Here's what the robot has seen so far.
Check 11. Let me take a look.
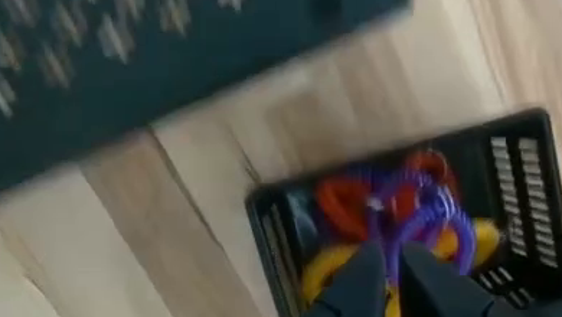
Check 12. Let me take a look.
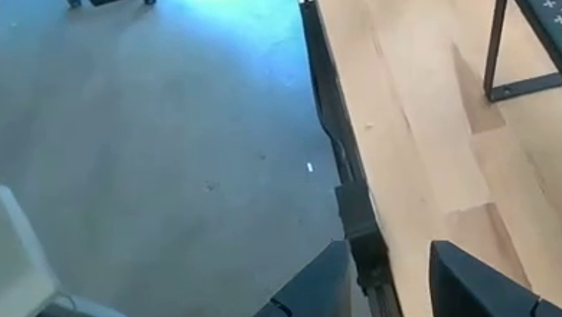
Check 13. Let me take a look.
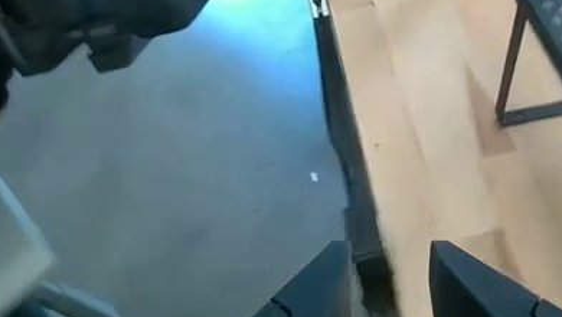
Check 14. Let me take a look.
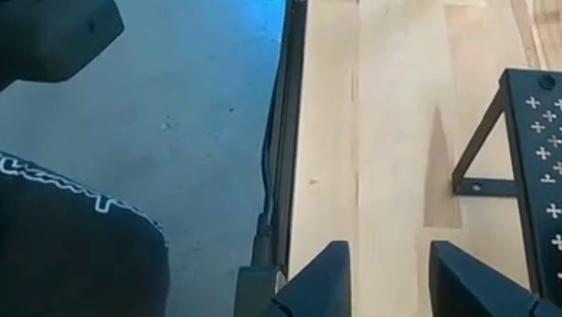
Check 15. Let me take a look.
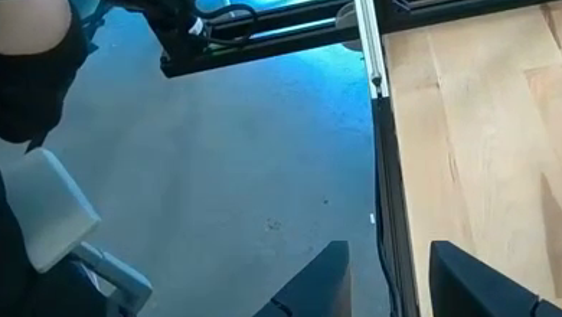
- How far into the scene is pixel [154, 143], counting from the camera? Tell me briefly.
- 74.8 in.
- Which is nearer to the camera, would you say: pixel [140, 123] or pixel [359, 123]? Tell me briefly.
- Going with pixel [359, 123].
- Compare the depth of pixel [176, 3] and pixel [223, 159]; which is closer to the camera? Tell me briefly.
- pixel [176, 3]
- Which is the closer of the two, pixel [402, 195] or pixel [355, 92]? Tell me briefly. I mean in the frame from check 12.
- Pixel [402, 195], I think.
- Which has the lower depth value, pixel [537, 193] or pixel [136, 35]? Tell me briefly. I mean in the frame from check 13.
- pixel [136, 35]
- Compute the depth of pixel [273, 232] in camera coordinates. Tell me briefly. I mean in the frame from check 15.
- Close to 57.5 in.
